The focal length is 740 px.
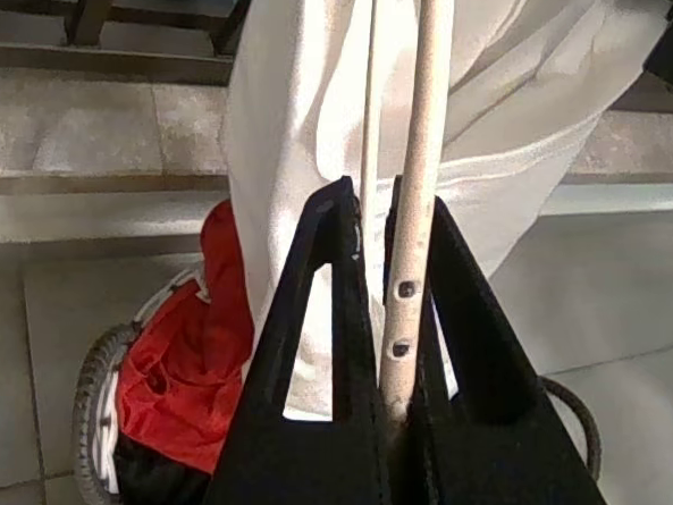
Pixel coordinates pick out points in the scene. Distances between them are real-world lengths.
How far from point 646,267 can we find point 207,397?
3.290 feet

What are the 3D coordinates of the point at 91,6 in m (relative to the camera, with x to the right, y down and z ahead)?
(-0.180, -0.182, 0.534)

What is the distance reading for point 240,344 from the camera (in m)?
0.516

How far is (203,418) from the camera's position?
1.702 feet

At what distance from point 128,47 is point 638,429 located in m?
0.989

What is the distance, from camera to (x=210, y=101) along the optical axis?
2.225 ft

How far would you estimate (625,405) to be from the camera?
1.195m

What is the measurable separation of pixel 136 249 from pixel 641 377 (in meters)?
0.844

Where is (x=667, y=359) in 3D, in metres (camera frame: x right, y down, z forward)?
(0.558, 0.178, 1.270)

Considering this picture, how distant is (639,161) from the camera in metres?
0.970

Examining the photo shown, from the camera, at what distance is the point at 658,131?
3.284 ft

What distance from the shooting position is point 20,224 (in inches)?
29.04

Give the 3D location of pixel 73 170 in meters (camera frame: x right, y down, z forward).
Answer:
(-0.215, -0.068, 0.600)

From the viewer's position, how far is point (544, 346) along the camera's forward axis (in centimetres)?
114.8

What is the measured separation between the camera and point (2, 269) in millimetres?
804
